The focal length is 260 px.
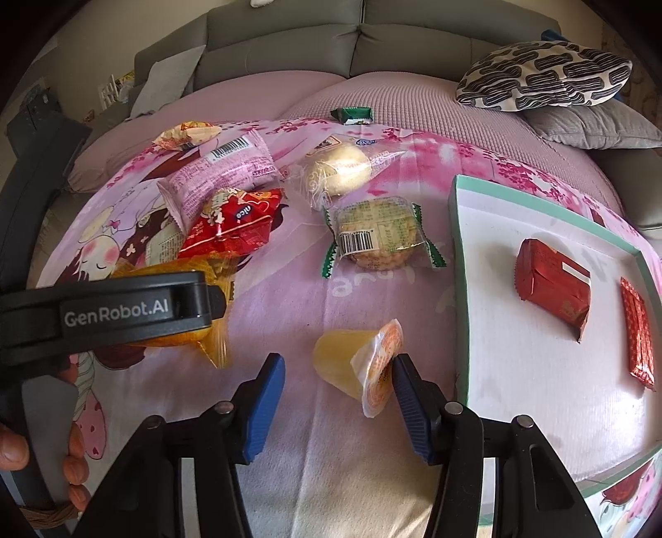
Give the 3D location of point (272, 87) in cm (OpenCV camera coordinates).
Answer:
(-17.8, -58.0, 53.1)

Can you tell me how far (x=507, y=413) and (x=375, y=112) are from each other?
0.43m

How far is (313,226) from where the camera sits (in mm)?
190

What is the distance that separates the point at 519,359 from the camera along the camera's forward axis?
0.405 feet

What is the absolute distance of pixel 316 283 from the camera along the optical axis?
0.536 feet

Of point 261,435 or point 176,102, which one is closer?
point 261,435

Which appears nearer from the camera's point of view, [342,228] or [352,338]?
[352,338]

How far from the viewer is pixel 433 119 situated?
12.45 inches

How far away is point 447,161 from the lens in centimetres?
23.6

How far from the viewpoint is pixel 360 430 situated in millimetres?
116

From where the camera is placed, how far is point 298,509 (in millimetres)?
93

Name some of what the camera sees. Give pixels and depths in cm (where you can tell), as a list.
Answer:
- red wrapped block [552, 286]: 12.1 cm
- jelly cup [352, 364]: 10.0 cm
- red stick packet [639, 335]
- clear wrapper [377, 236]

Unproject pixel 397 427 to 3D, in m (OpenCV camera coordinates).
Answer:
(0.032, 0.069, 0.115)

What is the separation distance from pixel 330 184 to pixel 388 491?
199 millimetres

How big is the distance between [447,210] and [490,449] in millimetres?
188

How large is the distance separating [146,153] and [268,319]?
0.43 metres

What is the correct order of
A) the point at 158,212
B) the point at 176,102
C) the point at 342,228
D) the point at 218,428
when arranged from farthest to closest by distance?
1. the point at 176,102
2. the point at 158,212
3. the point at 342,228
4. the point at 218,428

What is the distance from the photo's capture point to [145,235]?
0.21 m
